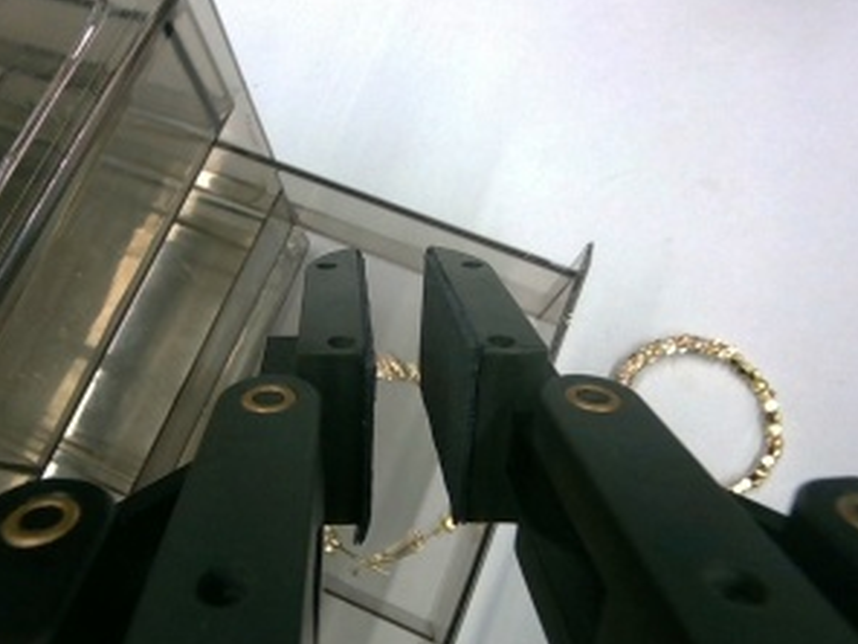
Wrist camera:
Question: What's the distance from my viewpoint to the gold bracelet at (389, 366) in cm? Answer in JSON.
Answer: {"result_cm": 18.2}

